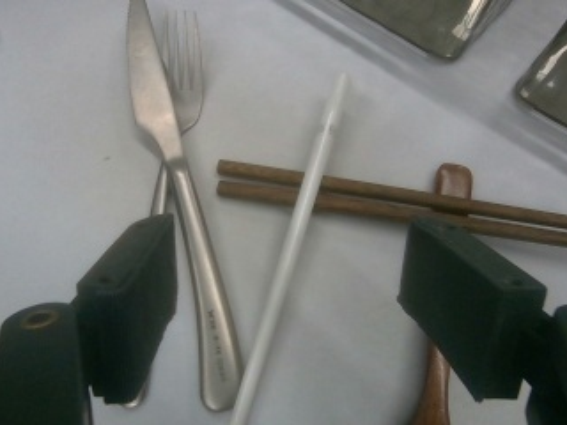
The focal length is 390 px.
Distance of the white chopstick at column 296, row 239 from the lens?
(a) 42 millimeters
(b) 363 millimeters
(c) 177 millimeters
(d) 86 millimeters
(c) 177 millimeters

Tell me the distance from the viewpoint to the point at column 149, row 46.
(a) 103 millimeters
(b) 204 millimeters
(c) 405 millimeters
(b) 204 millimeters

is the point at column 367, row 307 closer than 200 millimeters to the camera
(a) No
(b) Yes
(b) Yes

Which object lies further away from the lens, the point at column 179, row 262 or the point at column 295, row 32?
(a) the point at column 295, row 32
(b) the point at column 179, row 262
(a) the point at column 295, row 32

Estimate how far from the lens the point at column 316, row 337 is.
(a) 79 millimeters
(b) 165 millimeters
(b) 165 millimeters

